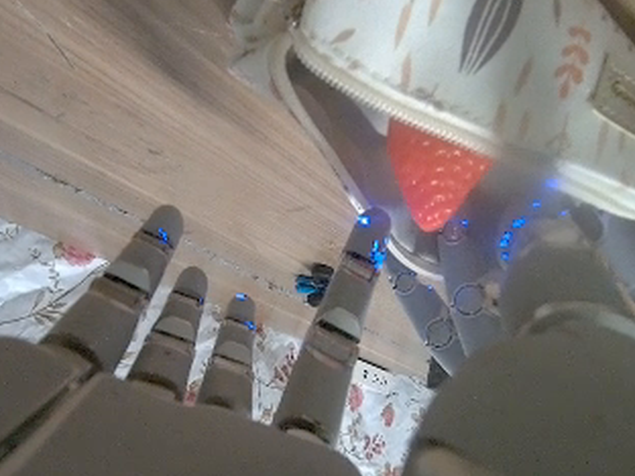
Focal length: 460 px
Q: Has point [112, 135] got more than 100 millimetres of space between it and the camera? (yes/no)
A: Yes
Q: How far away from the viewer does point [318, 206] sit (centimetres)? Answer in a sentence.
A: Point [318, 206] is at a depth of 29.7 centimetres.
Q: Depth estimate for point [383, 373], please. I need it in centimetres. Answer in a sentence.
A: Point [383, 373] lies at roughly 101.0 centimetres from the camera.
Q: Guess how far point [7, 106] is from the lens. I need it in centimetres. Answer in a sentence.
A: The range from the camera to point [7, 106] is 27.1 centimetres.
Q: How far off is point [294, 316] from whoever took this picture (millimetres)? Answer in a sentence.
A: Point [294, 316] sits 671 millimetres from the camera.
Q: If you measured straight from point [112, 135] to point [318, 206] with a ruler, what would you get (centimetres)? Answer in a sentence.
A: The Euclidean distance from point [112, 135] to point [318, 206] measures 13.1 centimetres.
